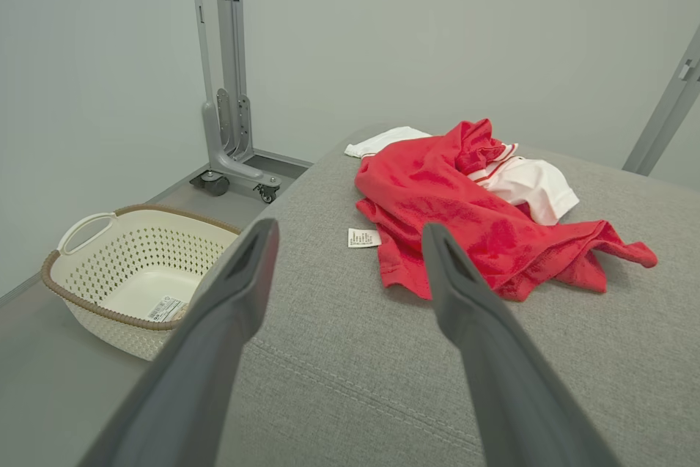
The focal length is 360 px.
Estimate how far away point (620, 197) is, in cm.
40.9
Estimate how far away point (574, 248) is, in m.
0.28
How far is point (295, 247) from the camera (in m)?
0.33
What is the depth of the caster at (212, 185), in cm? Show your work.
Real span: about 10.0 cm
Edge pixels: (192, 185), (228, 186)
Span in pixels = sqrt((228 - 192)^2 + (186 - 185)^2) = 36 px
Depth = focal length * real span / span in pixels = 360 * 10.0 / 36 = 100.0 cm
